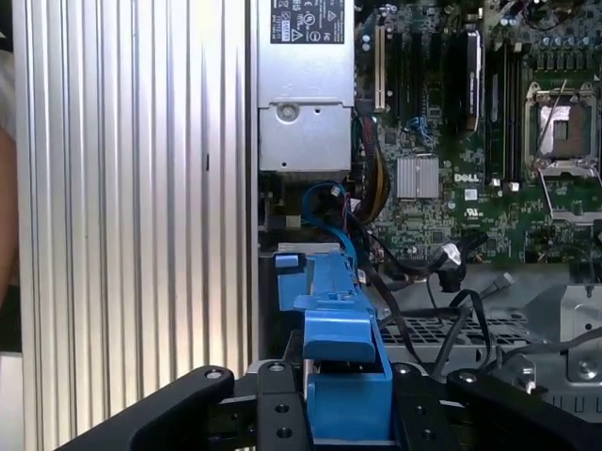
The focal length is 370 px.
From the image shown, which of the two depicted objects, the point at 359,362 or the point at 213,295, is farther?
the point at 213,295

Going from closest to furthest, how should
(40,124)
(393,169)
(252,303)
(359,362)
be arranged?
(359,362), (252,303), (393,169), (40,124)

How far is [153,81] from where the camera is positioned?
41.6cm

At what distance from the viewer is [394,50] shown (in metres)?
0.387

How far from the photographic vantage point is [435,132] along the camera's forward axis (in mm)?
393

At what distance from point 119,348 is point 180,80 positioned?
12.48 inches

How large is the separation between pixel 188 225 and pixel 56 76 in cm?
22.5

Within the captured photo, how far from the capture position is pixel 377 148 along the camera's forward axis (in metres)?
0.319

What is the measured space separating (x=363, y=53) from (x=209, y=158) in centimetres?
20.2

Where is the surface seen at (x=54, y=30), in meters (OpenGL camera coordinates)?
(-0.279, 0.225, -0.414)

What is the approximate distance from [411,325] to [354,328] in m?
0.297

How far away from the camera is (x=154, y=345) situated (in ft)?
1.414

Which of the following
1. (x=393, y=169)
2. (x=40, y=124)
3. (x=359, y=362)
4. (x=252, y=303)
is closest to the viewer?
(x=359, y=362)

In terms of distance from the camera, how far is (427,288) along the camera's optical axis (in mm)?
411

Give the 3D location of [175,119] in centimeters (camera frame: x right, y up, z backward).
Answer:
(-14.3, 12.5, -41.9)

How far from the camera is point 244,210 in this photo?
1.394ft

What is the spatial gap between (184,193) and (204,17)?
0.654 ft

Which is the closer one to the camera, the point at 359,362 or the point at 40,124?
the point at 359,362

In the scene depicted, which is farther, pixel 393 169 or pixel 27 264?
pixel 27 264

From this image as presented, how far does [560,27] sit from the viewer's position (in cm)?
38.4

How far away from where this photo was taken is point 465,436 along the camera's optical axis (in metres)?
0.104

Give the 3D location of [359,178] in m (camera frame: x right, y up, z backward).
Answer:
(0.060, 0.053, -0.387)

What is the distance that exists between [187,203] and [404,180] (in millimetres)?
242
